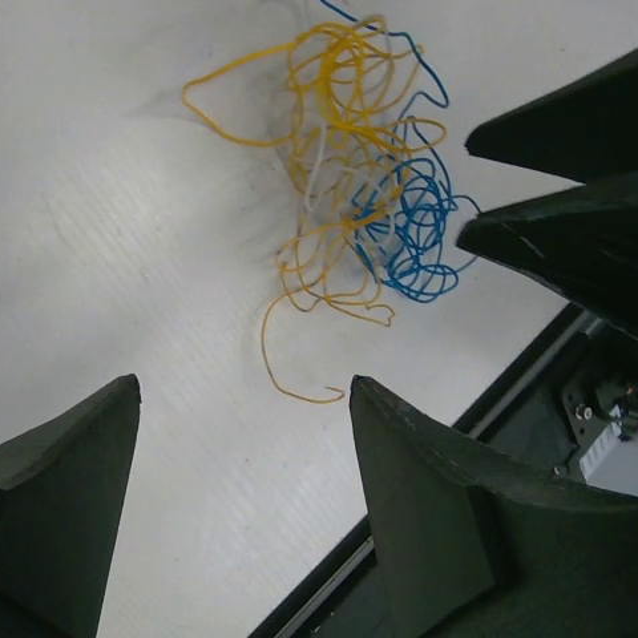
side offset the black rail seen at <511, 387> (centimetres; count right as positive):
21.2
